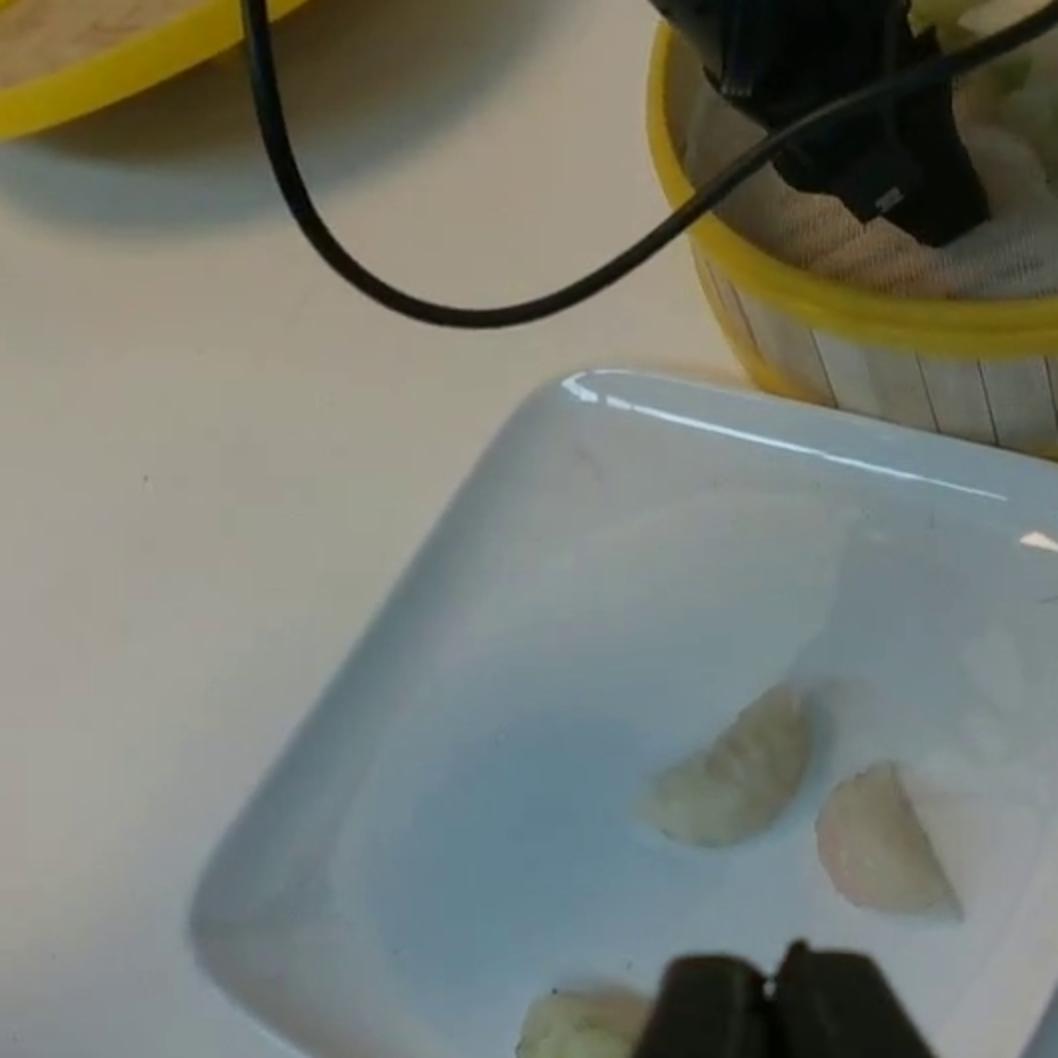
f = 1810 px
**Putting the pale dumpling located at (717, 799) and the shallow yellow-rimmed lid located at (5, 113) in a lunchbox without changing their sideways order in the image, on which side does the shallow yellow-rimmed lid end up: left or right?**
Left.

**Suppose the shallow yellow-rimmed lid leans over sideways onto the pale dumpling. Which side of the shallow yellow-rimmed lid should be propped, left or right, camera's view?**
Right.

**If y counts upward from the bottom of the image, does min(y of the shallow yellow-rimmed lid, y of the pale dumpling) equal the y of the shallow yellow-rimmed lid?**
No.

